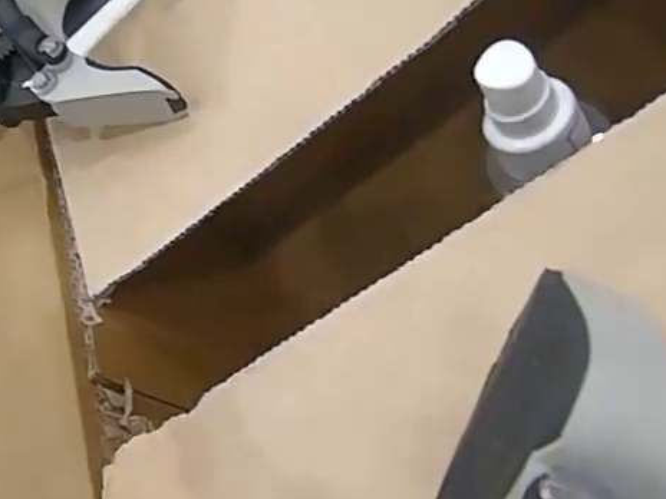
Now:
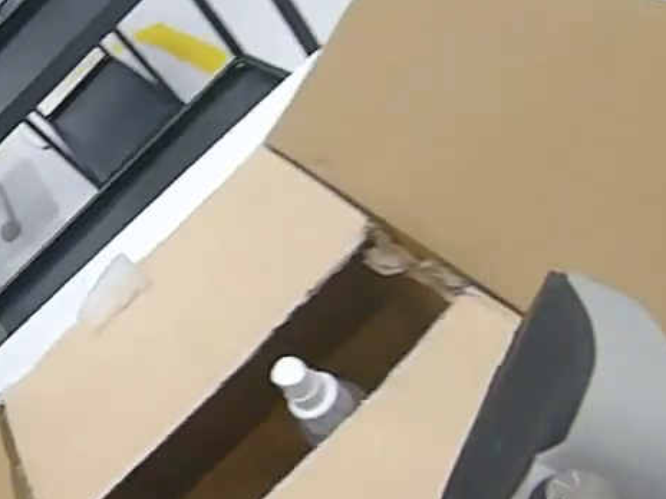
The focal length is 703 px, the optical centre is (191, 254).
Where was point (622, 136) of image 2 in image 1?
out of view
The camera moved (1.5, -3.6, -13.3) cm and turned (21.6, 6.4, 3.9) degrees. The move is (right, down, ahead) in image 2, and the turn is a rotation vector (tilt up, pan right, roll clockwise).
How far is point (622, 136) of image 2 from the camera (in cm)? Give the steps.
In image 1: out of view, so can't triangulate
Depth ~ 24.6 cm
